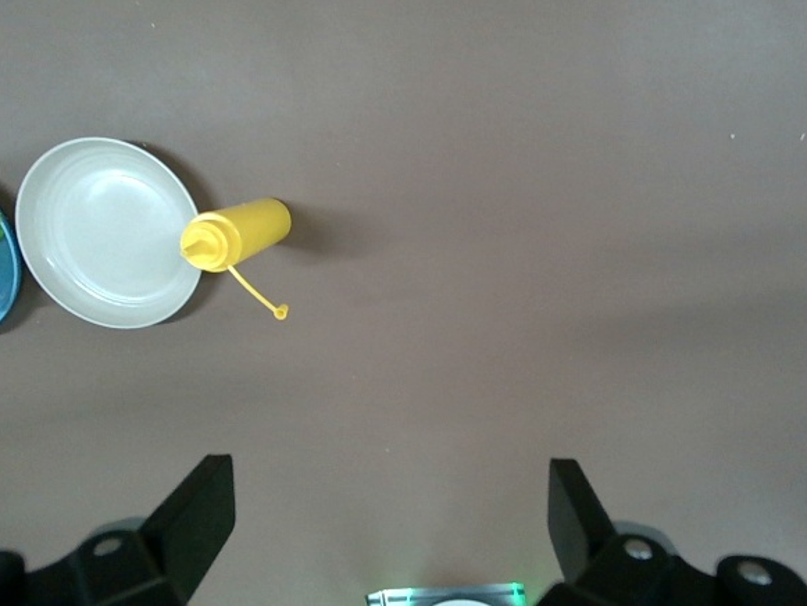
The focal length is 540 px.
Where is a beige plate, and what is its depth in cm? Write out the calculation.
Location: (109, 230)
Edge pixels: (101, 138), (113, 326)
Size in the image = √((113 - 101)² + (326 - 138)²) = 188 px
True size ≈ 19.9 cm
Depth = focal length × true size / size in the image = 540 × 19.9 / 188 = 57.2 cm
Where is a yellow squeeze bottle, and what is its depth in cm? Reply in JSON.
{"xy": [236, 232], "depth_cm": 44.6}
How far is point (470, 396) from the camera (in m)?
0.595
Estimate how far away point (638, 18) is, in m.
0.490
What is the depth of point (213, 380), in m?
0.610
